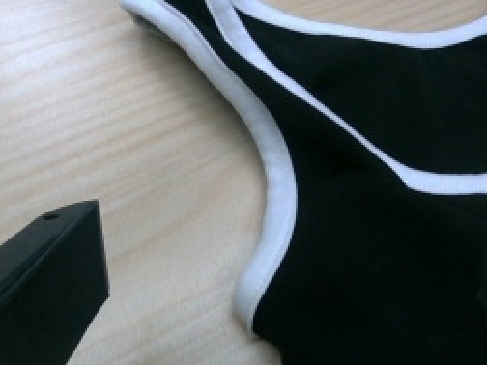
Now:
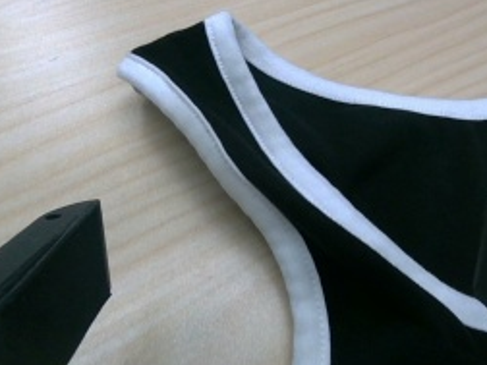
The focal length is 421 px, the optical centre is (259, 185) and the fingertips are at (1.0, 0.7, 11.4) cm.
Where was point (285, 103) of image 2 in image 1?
[262, 32]
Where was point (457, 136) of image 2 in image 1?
[406, 58]
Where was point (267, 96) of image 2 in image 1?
[246, 27]
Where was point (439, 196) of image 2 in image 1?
[390, 100]
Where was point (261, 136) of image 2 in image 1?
[242, 51]
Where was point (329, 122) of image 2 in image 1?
[298, 46]
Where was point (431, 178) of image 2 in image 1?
[384, 88]
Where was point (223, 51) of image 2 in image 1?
out of view
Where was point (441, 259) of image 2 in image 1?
[393, 142]
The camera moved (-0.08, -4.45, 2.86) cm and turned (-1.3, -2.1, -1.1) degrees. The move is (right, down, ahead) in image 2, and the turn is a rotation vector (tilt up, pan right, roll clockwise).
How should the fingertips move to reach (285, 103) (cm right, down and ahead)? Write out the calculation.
Match in image 1: (262, 32)
Lens distortion: small
Without the rotation = (262, 32) rotated by (1.3, 2.1, 1.1) degrees = (281, 21)
Parallax in y = 21 - 103 = -82 px
Pixels from centre = 21 - 185 = -164 px
Depth = (focal length × move down - pixels from centre × move ahead) / parallax = (421 × (-4.45) - (-164) × 2.86) / (-82) = (-1873.45 - (-469.04)) / (-82) = -1404.41 / (-82) = 17.1 cm
Right of the camera = (x - centre x) × depth / focal length = (285 - 259) × 17.1 / 421 = 1.1 cm
Down from the camera = (y - centre y) × depth / focal length = (103 - 185) × 17.1 / 421 = -3.3 cm
From the fingertips = (right, down, depth) - fingertips = (1.1, -3.3, 17.1) - (1.0, 0.7, 11.4) = (0.1, -4.0, 5.7) cm
Is that point where the fingertips would close? no
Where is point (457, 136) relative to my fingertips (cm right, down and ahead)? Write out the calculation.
Match in image 1: (406, 58)
Lens distortion: small
Without the rotation = (406, 58) rotated by (1.3, 2.1, 1.1) degrees = (427, 49)
Parallax in y = 49 - 136 = -87 px
Pixels from centre = 49 - 185 = -136 px
Depth = (focal length × move down - pixels from centre × move ahead) / parallax = (421 × (-4.45) - (-136) × 2.86) / (-87) = (-1873.45 - (-388.96)) / (-87) = -1484.49 / (-87) = 17.1 cm
Right of the camera = (x - centre x) × depth / focal length = (457 - 259) × 17.1 / 421 = 8.0 cm
Down from the camera = (y - centre y) × depth / focal length = (136 - 185) × 17.1 / 421 = -2.0 cm
From the fingertips = (right, down, depth) - fingertips = (8.0, -2.0, 17.1) - (1.0, 0.7, 11.4) = (7.0, -2.7, 5.7) cm
Is that point where the fingertips would close? no
